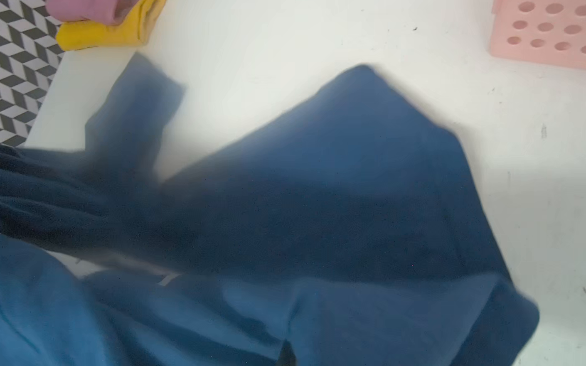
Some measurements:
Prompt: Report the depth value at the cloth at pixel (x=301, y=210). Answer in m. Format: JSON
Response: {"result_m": 0.255}

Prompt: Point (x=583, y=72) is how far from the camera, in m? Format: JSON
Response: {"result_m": 0.219}

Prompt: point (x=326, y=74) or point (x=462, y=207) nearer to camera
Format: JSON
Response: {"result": "point (x=462, y=207)"}

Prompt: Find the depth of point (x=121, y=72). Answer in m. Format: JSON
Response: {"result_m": 0.415}

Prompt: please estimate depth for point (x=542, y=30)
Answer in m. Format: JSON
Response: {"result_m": 0.198}

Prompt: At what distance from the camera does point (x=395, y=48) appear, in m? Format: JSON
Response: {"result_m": 0.275}

